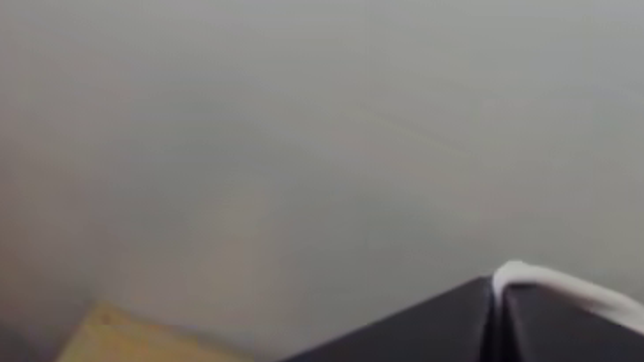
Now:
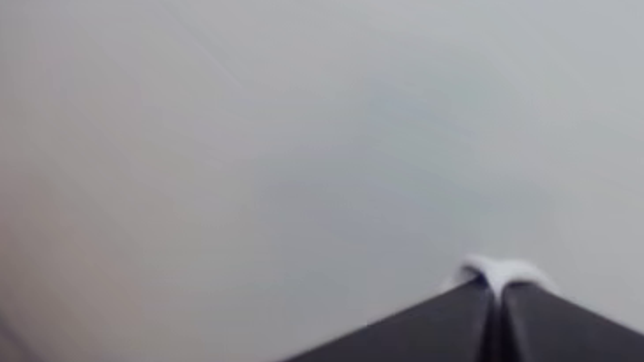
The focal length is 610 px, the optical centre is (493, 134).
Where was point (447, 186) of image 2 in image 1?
[290, 86]
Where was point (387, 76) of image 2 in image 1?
[243, 28]
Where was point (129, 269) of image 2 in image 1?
[85, 215]
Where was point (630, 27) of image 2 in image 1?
out of view
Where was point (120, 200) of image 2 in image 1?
[72, 162]
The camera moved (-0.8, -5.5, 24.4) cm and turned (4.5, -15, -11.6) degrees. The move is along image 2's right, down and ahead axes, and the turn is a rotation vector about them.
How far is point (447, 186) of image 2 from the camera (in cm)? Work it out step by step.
In image 1: (290, 86)
Lens distortion: too large to triangulate
Depth ≈ 36.6 cm
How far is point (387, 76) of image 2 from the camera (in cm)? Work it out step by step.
In image 1: (243, 28)
Lens distortion: too large to triangulate
Depth ≈ 35.4 cm
